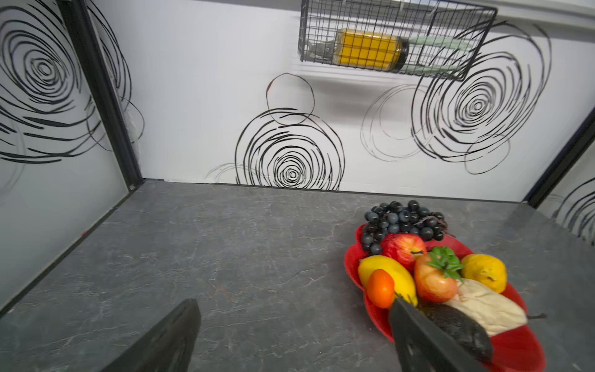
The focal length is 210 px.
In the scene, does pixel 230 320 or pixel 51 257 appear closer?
pixel 230 320

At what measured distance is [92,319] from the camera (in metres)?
0.275

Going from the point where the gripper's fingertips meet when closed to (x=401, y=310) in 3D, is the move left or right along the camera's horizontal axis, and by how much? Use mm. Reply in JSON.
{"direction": "right", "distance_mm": 44}

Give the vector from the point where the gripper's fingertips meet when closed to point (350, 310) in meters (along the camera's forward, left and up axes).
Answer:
(0.224, -0.085, -0.122)

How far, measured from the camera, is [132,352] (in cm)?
6.3

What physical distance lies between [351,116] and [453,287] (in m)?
0.406

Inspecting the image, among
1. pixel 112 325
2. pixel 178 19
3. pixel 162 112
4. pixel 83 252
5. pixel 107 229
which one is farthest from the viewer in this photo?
pixel 162 112

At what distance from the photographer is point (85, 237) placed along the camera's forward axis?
1.264 feet

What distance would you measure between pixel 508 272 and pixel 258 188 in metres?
0.565

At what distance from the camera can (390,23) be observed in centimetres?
42.4

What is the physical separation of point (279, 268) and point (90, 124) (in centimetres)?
50.2

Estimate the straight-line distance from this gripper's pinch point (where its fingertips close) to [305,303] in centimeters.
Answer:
25.3

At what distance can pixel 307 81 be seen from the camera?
1.639ft

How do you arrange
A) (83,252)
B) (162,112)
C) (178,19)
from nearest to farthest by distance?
(83,252)
(178,19)
(162,112)

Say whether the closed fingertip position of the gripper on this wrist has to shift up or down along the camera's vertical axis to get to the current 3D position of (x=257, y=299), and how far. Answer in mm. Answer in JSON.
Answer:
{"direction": "down", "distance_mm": 106}

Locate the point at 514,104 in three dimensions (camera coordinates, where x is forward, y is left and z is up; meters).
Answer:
(0.532, -0.559, 0.203)

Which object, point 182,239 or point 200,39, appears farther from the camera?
point 200,39

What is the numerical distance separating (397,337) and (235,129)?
547mm

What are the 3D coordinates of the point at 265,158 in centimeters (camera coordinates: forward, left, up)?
(59.0, 8.6, 8.2)

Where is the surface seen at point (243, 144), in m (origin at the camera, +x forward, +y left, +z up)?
(0.572, 0.144, 0.114)

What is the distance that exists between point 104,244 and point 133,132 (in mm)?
301

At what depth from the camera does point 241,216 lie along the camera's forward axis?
0.469 meters

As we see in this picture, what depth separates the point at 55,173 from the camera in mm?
387

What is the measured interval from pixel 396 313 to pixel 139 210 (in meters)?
0.527

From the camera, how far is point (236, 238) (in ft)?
1.355

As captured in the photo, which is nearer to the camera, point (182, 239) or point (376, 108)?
point (182, 239)

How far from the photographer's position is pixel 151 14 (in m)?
0.435
